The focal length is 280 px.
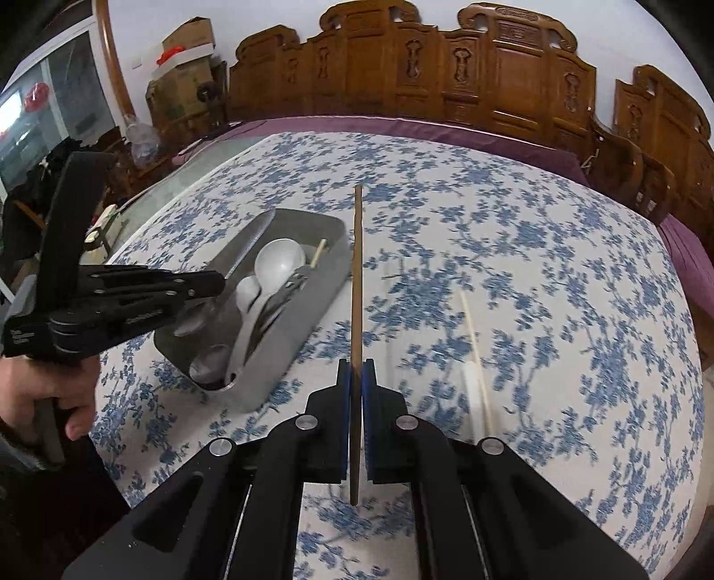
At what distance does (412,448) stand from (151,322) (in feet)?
0.49

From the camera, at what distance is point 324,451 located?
0.235ft

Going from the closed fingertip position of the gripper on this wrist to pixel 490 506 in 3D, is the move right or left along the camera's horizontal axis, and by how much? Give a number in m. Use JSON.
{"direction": "right", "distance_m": 0.033}

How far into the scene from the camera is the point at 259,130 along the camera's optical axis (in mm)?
1197

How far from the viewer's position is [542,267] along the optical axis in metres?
0.28

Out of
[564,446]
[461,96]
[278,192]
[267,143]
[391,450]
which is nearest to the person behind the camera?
[391,450]

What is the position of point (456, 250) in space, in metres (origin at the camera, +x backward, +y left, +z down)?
(-0.306, -0.119, -0.059)

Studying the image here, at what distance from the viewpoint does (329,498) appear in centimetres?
16.5

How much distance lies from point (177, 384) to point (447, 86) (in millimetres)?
1314

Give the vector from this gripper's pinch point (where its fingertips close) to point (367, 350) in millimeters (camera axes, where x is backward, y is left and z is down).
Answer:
(-112, -9, 7)

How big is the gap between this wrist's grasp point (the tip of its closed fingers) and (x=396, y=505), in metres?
0.12

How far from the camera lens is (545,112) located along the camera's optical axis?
2.312ft

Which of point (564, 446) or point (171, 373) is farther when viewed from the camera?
point (171, 373)

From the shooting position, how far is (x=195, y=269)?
343 millimetres

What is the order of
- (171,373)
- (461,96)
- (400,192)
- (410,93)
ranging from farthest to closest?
(410,93) → (461,96) → (400,192) → (171,373)

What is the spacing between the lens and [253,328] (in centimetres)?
24.3

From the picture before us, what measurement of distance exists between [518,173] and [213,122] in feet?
6.11

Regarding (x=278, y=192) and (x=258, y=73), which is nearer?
(x=278, y=192)

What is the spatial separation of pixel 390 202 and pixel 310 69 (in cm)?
132.7

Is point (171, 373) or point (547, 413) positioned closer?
point (547, 413)

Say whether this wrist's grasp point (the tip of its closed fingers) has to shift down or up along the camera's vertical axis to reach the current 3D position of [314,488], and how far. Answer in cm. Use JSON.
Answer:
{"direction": "down", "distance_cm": 10.4}

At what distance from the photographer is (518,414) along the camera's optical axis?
18.5 cm

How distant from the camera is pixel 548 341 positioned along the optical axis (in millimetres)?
219

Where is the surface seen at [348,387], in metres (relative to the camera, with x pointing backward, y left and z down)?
(-0.102, 0.002, 0.033)

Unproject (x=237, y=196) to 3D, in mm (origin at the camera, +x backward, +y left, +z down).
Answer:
(-461, 224, -197)

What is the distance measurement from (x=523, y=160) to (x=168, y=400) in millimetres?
1059

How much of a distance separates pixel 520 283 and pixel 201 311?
1.052 feet
